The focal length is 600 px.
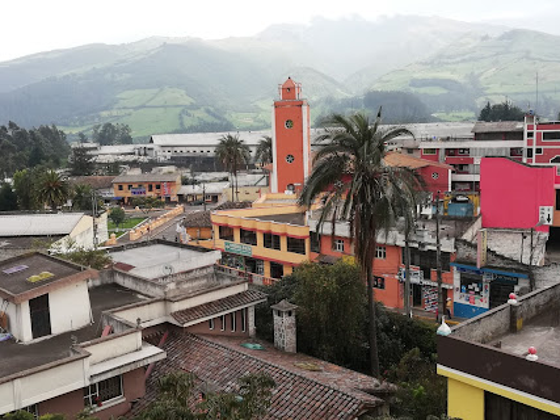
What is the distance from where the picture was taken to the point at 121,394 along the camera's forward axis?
1553 cm

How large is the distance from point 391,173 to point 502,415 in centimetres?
1081

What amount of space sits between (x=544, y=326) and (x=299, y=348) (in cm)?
1089

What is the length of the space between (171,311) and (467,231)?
60.6ft

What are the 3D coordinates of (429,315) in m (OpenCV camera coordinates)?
(8.05, 5.68, 31.93)

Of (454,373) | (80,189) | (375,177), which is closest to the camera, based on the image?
(454,373)

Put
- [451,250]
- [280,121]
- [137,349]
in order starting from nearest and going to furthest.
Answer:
[137,349] → [451,250] → [280,121]

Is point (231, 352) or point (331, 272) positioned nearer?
point (231, 352)

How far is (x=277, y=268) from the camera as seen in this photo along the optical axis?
38.4 metres

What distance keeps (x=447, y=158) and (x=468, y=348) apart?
205 ft

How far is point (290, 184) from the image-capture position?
174ft

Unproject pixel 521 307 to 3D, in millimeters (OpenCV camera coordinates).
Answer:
(5078, 2054, 12456)

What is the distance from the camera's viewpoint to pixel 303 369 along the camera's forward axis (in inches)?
691

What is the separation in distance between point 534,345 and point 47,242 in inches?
1277

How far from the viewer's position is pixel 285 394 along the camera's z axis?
14515 millimetres

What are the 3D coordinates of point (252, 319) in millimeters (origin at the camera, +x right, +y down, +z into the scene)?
(-962, 3844, 20921)

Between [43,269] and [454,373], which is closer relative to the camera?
[454,373]

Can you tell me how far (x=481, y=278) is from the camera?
97.3 feet

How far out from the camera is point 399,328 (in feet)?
86.7

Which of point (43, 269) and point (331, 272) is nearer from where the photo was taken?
point (43, 269)

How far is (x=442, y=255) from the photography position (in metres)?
31.0

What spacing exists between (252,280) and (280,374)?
24043 mm

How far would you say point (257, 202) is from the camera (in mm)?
45746
